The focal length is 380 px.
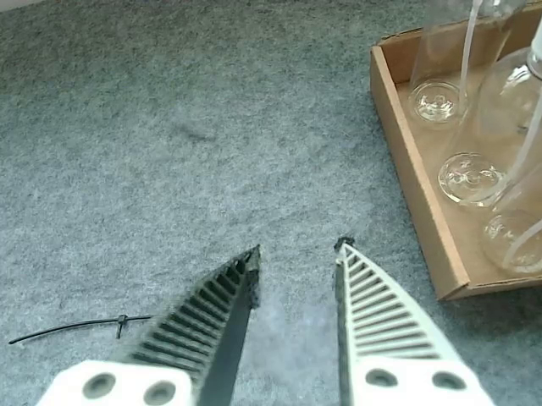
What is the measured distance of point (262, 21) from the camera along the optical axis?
31.4 centimetres

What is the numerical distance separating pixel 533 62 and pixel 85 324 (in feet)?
0.88

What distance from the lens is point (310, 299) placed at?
22.3cm

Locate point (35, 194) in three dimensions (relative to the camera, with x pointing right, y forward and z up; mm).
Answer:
(-177, 287, 6)

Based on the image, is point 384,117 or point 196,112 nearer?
point 384,117

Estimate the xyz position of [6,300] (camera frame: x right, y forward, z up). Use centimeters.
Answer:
(-17.9, 25.8, -6.6)

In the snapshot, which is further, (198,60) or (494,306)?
(198,60)

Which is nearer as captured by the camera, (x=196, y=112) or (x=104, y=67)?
(x=196, y=112)

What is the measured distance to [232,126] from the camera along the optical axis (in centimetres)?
28.0

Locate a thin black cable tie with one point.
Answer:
(123,320)

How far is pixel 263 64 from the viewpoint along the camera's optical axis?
0.973ft

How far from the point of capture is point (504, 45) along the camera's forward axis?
0.809 ft

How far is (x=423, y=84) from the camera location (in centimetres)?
26.0

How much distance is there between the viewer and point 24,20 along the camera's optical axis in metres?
0.37

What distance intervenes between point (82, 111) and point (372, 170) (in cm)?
23.4

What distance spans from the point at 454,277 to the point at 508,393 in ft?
0.23

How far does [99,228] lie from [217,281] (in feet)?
0.60

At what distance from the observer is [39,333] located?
0.24 m
